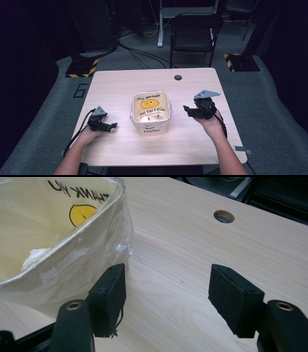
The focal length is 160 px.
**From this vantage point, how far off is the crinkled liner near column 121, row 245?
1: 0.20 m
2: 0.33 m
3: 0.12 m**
1

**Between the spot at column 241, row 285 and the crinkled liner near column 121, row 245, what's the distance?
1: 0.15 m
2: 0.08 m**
1

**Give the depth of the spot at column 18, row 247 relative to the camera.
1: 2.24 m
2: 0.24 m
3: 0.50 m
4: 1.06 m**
2

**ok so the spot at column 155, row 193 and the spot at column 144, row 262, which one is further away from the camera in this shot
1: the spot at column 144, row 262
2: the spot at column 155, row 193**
2

